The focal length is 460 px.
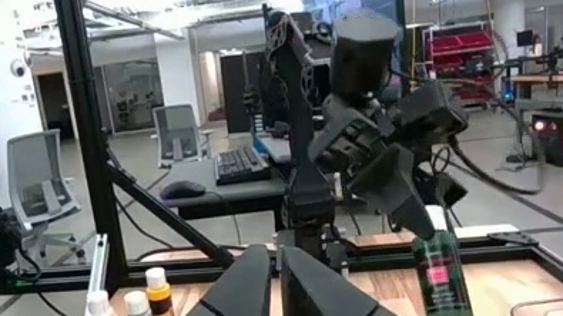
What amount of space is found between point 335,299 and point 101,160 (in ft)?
2.583

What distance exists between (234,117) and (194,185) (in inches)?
146.50

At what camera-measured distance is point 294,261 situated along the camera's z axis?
0.316ft

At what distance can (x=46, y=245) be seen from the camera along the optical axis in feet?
10.127

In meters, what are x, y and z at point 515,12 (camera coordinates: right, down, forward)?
(2.547, -1.597, 5.501)

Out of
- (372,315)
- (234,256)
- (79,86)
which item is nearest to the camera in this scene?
(372,315)

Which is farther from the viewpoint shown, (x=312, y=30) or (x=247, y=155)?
(x=247, y=155)

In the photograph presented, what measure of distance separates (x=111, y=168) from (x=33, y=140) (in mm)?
2780

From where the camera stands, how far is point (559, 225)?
3.351 metres

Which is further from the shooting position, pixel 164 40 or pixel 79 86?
pixel 164 40

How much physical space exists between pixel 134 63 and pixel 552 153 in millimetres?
4488

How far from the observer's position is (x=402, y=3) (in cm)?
105.6

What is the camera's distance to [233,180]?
1.335 m

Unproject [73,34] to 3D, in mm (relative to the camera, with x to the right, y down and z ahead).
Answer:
(-348, -206, 756)

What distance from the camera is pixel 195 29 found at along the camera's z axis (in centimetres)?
521.5

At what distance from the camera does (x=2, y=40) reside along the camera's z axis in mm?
3532

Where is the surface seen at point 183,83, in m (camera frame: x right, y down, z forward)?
(-1.122, -0.841, 5.237)

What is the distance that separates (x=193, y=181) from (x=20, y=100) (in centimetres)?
296.8

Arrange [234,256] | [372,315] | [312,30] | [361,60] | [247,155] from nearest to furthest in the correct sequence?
[372,315] < [361,60] < [312,30] < [234,256] < [247,155]

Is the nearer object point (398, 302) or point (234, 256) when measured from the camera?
point (398, 302)

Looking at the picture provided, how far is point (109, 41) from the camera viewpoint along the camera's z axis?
5101 mm

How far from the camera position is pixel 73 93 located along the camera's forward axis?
2.532 ft

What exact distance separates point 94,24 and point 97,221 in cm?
483.9
